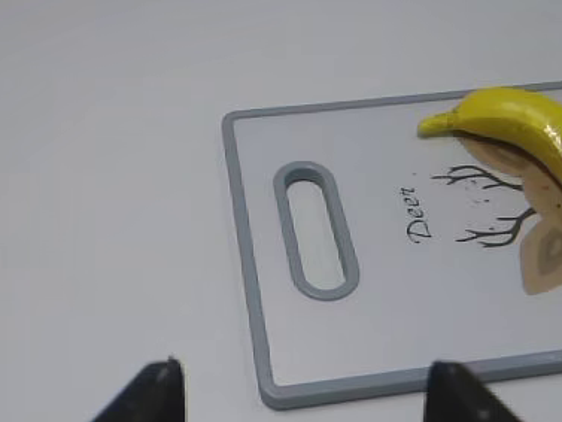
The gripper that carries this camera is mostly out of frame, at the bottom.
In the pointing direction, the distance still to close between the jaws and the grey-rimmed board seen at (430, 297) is 28 centimeters.
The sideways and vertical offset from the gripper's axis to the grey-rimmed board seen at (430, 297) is 8 centimeters right and 11 centimeters down.
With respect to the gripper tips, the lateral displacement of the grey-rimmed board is 8 centimeters right.
